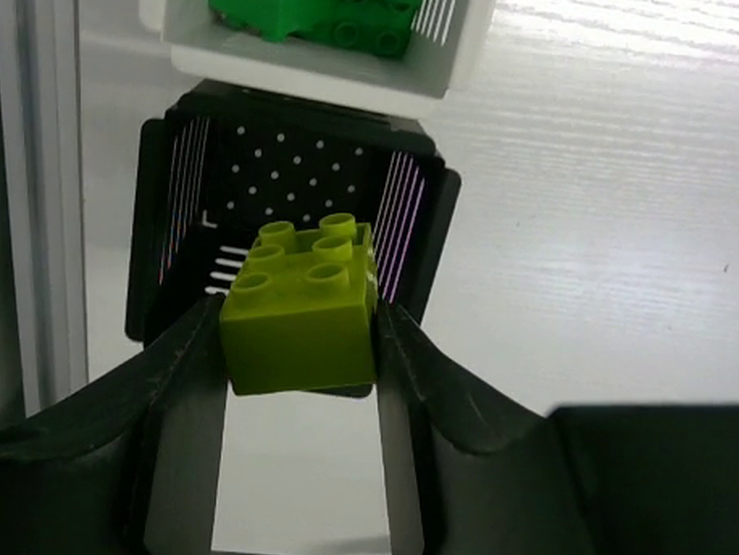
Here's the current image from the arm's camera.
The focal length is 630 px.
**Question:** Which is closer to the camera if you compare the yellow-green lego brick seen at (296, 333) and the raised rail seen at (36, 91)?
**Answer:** the yellow-green lego brick

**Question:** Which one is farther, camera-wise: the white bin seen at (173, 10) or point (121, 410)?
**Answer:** the white bin seen at (173, 10)

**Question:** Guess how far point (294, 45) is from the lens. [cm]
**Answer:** approx. 20.3 cm

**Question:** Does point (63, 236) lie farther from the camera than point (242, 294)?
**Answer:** yep

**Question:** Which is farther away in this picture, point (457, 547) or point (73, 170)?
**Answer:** point (73, 170)

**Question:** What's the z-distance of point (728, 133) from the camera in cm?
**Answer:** approx. 27.9 cm

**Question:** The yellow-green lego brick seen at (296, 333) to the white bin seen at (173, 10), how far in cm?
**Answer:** approx. 9.0 cm

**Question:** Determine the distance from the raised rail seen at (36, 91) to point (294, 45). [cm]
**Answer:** approx. 16.2 cm

